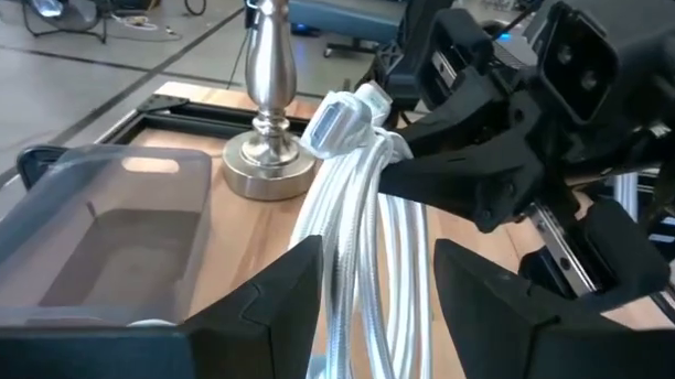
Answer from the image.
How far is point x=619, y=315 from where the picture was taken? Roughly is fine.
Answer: approx. 38 cm
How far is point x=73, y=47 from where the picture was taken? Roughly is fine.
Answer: approx. 283 cm
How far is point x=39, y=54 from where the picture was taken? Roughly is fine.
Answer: approx. 266 cm
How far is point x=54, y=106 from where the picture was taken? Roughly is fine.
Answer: approx. 216 cm
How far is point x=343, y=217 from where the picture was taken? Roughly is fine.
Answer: approx. 13 cm
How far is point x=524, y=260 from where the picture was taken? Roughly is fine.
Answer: approx. 19 cm
